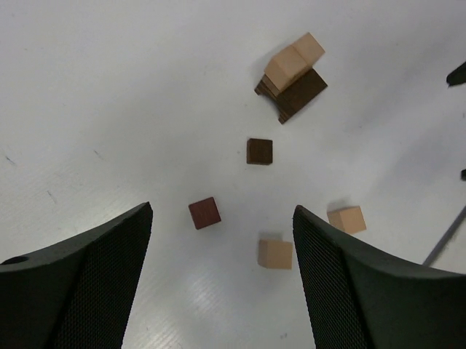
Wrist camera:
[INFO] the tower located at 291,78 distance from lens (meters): 0.310
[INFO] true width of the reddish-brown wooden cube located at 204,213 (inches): 1.2
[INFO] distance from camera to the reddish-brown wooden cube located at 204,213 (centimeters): 31.9
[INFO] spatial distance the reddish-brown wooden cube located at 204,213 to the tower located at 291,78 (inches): 6.9
